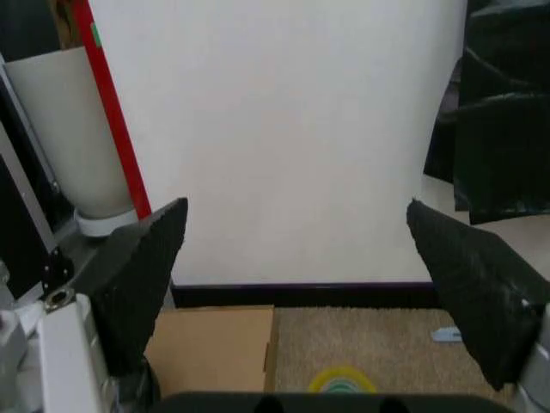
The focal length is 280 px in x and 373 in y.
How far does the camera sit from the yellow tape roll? 0.475 metres
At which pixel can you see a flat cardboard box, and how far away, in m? (210,348), 0.539 metres
